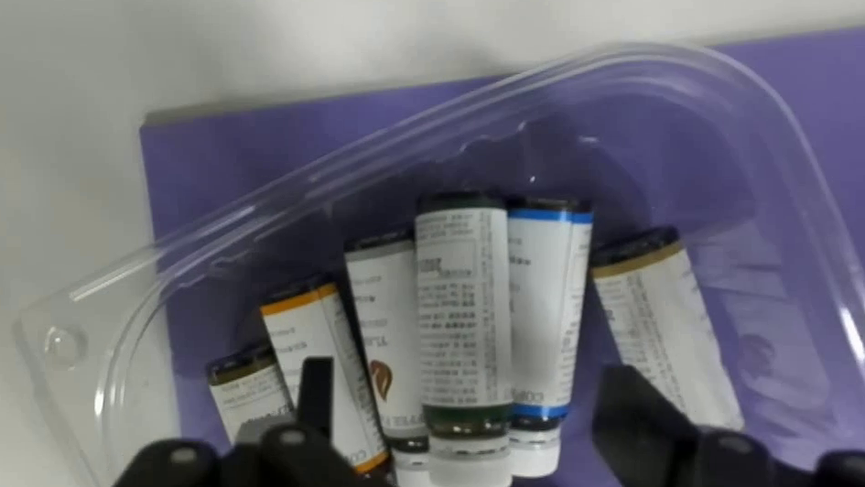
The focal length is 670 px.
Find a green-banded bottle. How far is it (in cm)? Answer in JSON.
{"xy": [463, 308], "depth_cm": 18.2}
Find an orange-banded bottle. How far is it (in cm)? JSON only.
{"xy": [303, 330], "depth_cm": 19.3}
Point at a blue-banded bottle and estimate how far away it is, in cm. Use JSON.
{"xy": [547, 308], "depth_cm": 17.9}
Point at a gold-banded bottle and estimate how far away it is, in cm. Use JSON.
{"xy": [667, 330], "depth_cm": 17.5}
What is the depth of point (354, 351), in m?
0.196
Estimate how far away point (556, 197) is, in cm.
19.5
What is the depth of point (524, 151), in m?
0.195
